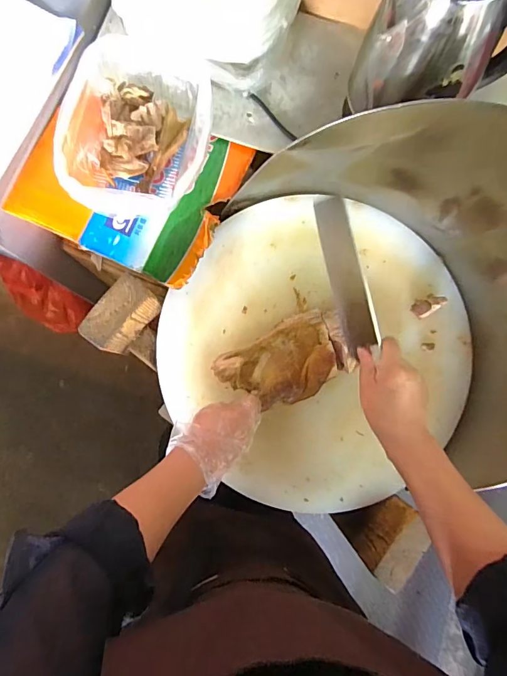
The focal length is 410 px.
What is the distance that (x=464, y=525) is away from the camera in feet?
1.233

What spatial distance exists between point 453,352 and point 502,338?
0.078 meters

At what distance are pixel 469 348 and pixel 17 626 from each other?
2.091ft

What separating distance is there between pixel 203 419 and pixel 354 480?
9.96 inches

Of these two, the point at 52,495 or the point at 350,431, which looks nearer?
the point at 350,431

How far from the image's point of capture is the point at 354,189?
0.615m

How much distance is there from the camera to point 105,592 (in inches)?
12.88

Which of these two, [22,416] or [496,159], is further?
[22,416]

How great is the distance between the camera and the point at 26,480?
1285 millimetres

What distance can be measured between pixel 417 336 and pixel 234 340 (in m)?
0.282

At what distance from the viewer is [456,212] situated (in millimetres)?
562

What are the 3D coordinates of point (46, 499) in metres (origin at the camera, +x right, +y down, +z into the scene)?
(-0.646, 0.504, 1.290)

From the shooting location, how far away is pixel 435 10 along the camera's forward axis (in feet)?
1.369

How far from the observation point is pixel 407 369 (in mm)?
437

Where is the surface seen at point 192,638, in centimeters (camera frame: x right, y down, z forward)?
(-3.8, 18.8, 25.9)

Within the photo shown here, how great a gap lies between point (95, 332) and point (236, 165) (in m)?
0.322

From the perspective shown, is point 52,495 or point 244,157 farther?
point 52,495

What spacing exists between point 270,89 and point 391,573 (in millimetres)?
702

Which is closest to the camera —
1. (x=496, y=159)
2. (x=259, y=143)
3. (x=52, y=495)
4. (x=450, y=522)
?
(x=450, y=522)

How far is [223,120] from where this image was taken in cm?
61.2

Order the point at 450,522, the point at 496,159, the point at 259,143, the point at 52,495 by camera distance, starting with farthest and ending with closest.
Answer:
the point at 52,495, the point at 259,143, the point at 496,159, the point at 450,522

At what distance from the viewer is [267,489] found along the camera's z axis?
23.50 inches

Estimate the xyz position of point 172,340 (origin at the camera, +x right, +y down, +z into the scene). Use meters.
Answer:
(-0.120, 0.003, 0.615)
